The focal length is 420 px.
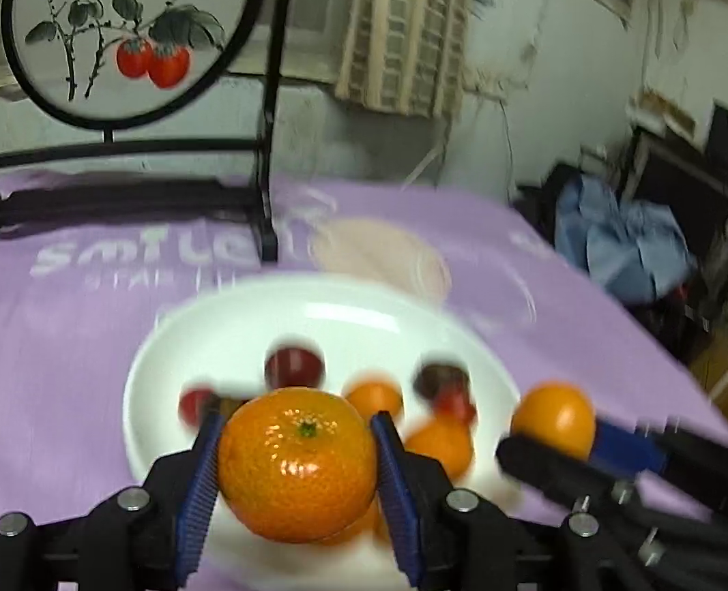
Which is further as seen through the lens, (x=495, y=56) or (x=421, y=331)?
(x=495, y=56)

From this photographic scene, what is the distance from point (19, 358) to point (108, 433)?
0.346 ft

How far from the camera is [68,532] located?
0.058 metres

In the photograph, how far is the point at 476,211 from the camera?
64.0 cm

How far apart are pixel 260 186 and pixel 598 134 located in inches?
59.03

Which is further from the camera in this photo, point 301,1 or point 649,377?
point 301,1

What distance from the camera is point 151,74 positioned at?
1.056 ft

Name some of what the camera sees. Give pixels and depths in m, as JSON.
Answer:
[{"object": "mandarin", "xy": [296, 481], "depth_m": 0.088}, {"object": "black-framed round painted screen", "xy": [133, 3], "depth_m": 0.279}, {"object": "white plate", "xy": [227, 317], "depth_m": 0.299}]

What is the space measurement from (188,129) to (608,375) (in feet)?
3.318

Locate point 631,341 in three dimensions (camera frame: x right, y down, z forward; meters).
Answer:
(0.336, 0.052, 0.443)

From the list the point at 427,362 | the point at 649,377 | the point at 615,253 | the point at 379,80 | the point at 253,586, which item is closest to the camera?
the point at 253,586

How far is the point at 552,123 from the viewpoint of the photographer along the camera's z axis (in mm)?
1292

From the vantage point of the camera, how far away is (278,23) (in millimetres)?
352

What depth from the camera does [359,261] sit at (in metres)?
0.445

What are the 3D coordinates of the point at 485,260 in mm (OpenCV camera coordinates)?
(152, -44, 506)

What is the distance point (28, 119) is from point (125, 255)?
2.562 ft

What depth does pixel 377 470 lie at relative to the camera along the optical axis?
10.1cm

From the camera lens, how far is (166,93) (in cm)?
33.3
